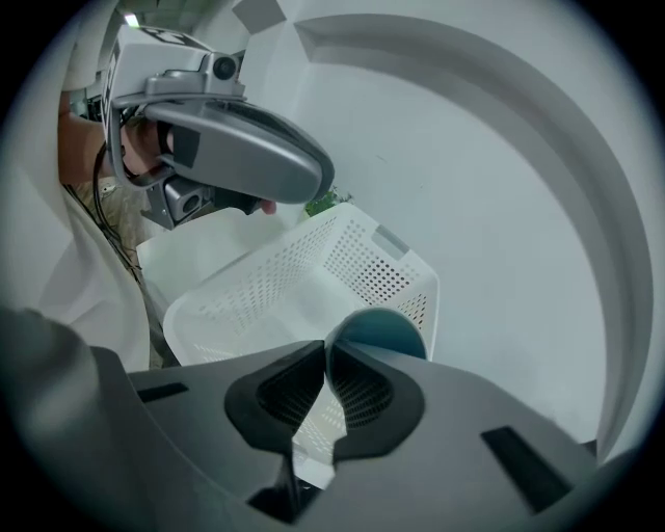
**What is the depth value of pixel 401,207, in cm? No need to be exact. Digits only.**
53

**The cup and pixel 271,247: which of them is farther from the lens?**
pixel 271,247

